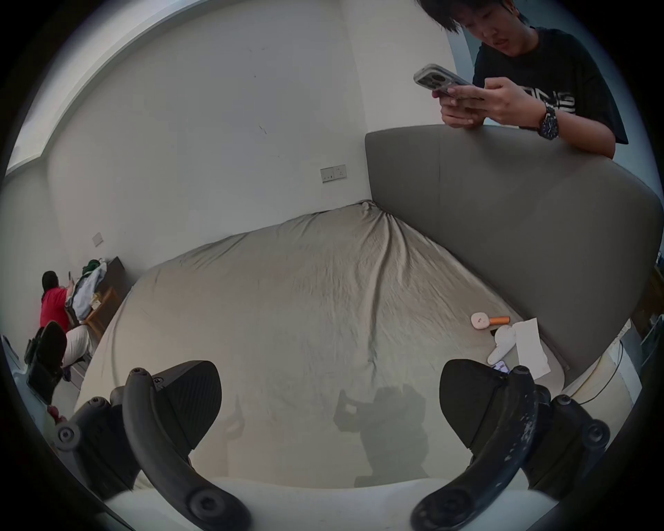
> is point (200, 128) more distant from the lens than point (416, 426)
Yes
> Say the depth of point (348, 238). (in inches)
39 in
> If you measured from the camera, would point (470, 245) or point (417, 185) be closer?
Point (470, 245)
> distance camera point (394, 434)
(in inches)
11 in
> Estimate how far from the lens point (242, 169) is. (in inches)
43 in
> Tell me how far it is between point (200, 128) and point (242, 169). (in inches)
17 in
